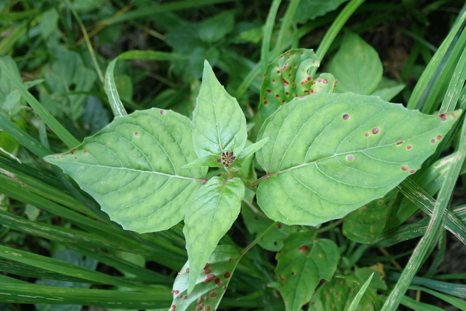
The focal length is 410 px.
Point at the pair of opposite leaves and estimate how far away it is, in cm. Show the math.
Position in the image: (293, 162)
Edge pixels: (50, 162), (444, 134)
Apparent span = sqrt((444 - 50)**2 + (162 - 134)**2) = 395 px
True span ~ 15.6 cm
Distance from the camera = focal length * true span / apparent span = 410 * 15.6 / 395 = 16.2 cm
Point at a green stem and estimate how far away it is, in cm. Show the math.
Position in the image: (258, 238)
Edge pixels: (240, 255), (277, 221)
Apparent span = sqrt((277 - 240)**2 + (255 - 221)**2) = 50 px
True span ~ 2.3 cm
Distance from the camera = focal length * true span / apparent span = 410 * 2.3 / 50 = 18.9 cm
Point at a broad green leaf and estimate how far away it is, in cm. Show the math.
Position in the image: (340, 153)
Edge pixels: (258, 184), (460, 113)
Apparent span = sqrt((460 - 258)**2 + (184 - 113)**2) = 214 px
True span ~ 7.9 cm
Distance from the camera = focal length * true span / apparent span = 410 * 7.9 / 214 = 15.1 cm
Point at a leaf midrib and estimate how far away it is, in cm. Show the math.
Position in the image: (141, 171)
Edge pixels: (62, 161), (203, 180)
Apparent span = sqrt((203 - 62)**2 + (180 - 161)**2) = 142 px
True span ~ 6.1 cm
Distance from the camera = focal length * true span / apparent span = 410 * 6.1 / 142 = 17.6 cm
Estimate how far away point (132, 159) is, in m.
0.17
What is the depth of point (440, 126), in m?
0.14
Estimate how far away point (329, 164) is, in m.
0.15
